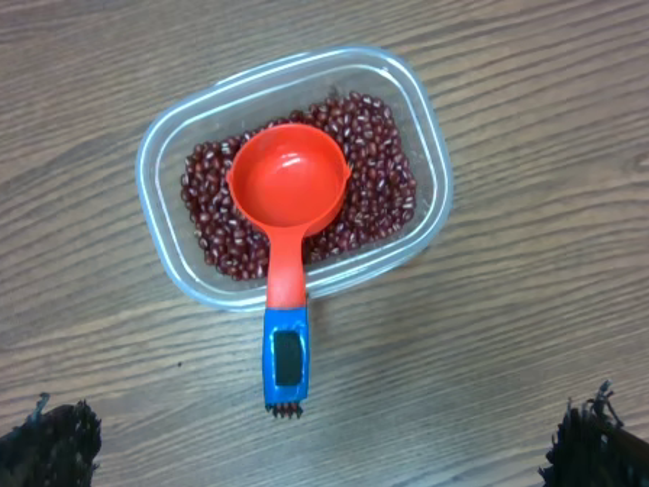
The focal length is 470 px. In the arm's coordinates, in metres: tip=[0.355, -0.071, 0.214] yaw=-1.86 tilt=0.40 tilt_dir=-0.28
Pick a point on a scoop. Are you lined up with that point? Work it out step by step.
Scoop: pixel (287, 173)
Spot straight below the gripper: (333, 302)
Gap right in the image ≈ -0.027 m
Gap up in the image ≈ 0.080 m
Image right, in the arm's axes = (cos(yaw), sin(yaw)) = (cos(-1.86), sin(-1.86)) = (-0.285, -0.958)
Image up, in the arm's axes = (-sin(yaw), cos(yaw)) = (0.958, -0.285)
Move = gap right · image right + gap up · image up = -0.027 · (-0.285, -0.958) + 0.080 · (0.958, -0.285) = (0.084, 0.003) m
Target = tip + move = (0.355, -0.071) + (0.084, 0.003) = (0.439, -0.068) m
Length of the move = √(0.084² + 0.003²) = 0.084 m
Lined up (within 0.02 m)? 0.084 ≥ 0.02, so no
